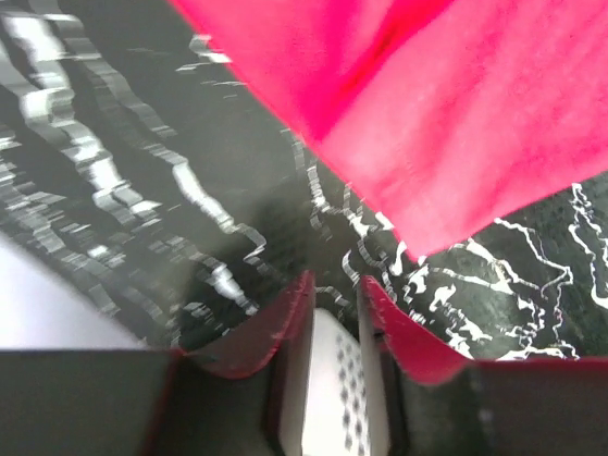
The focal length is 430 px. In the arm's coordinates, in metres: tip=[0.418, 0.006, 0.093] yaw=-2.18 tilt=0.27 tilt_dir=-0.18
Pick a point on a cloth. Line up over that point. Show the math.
Cloth: pixel (461, 89)
Spot straight below the gripper: (355, 175)
Error right in the image ≈ 0.043 m
Error up in the image ≈ 0.046 m
Image right, in the arm's axes = (cos(yaw), sin(yaw)) = (cos(-2.18), sin(-2.18)) = (-0.572, -0.820)
Image up, in the arm's axes = (-sin(yaw), cos(yaw)) = (0.820, -0.572)
Move = error right × image right + error up × image up = 0.043 × (-0.572, -0.820) + 0.046 × (0.820, -0.572) = (0.013, -0.062) m
New position = tip + move = (0.418, 0.006) + (0.013, -0.062) = (0.431, -0.056) m
Length of the move = √(0.013² + (-0.062)²) = 0.063 m
Lined up before moving (within 0.02 m)? 0.063 ≥ 0.02, so no
